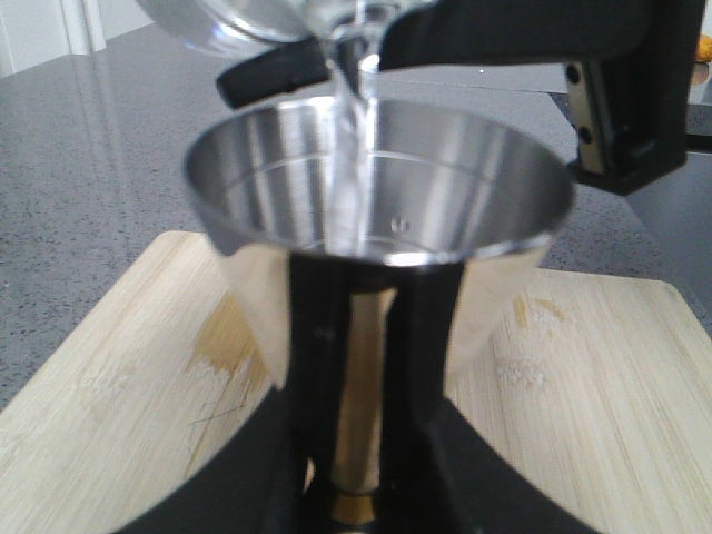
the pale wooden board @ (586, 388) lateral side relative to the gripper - Right
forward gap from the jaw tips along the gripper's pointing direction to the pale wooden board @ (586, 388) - 8.5 cm
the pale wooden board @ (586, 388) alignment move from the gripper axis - 9.2 cm to the right, 5.7 cm down
